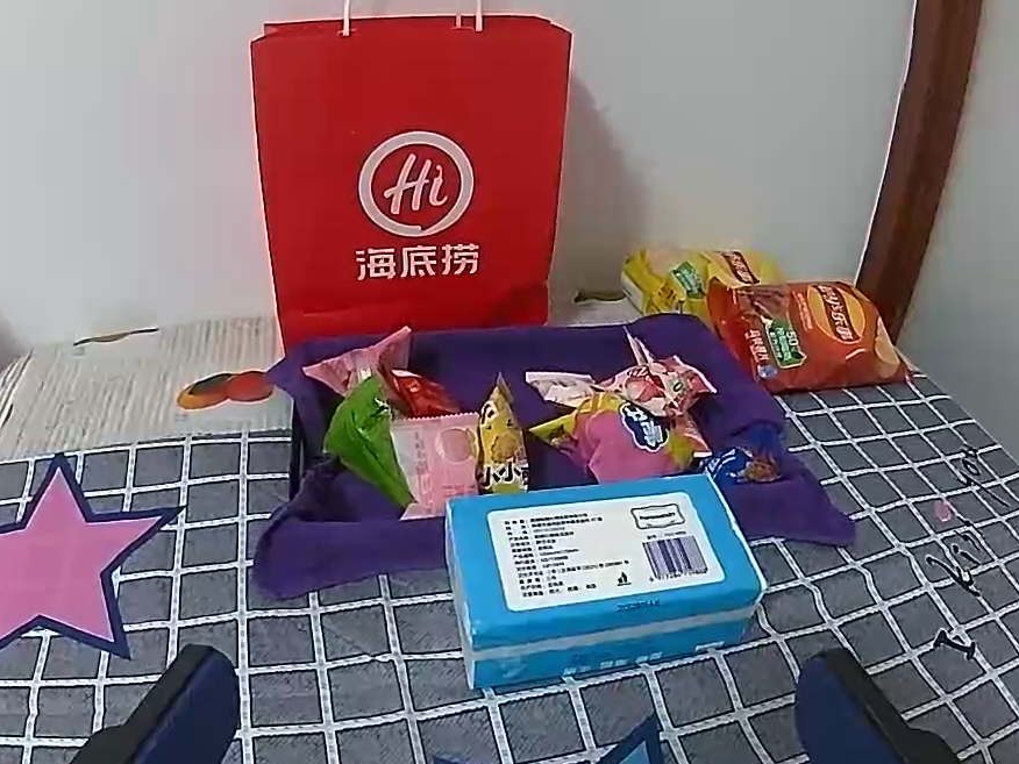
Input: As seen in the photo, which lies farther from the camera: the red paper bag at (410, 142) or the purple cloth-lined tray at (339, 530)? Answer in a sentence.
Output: The more distant is the red paper bag.
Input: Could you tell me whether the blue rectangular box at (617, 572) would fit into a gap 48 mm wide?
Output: No
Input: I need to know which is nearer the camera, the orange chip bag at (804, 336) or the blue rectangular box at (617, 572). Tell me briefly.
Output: The blue rectangular box, by the look of it.
